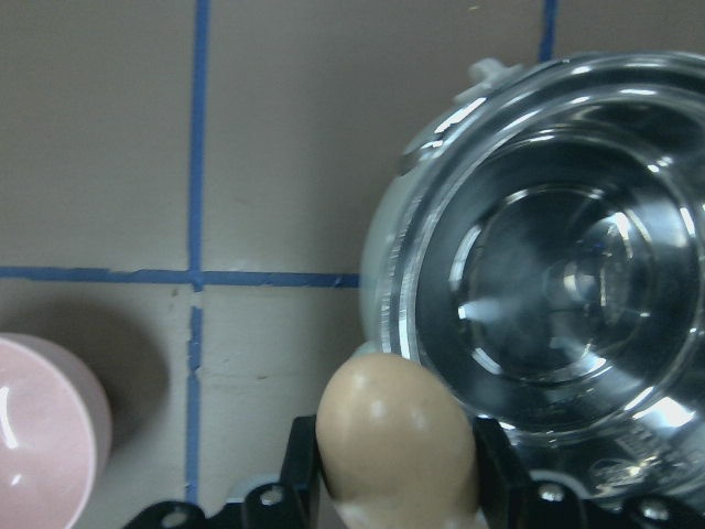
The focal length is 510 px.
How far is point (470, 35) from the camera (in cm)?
35.8
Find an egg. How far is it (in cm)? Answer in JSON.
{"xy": [392, 430], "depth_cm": 12.7}
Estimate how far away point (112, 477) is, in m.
0.386
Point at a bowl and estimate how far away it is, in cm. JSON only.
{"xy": [55, 412], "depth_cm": 37.4}
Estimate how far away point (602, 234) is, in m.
0.335
